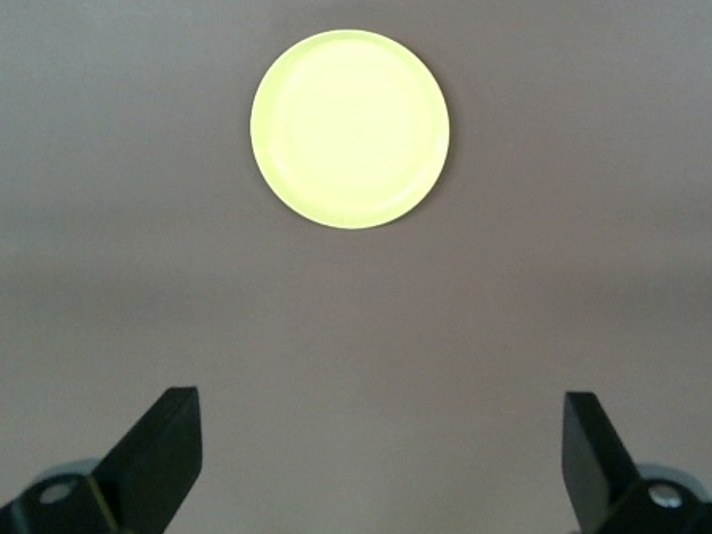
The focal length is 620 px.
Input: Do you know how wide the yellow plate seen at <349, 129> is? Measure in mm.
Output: About 187 millimetres.
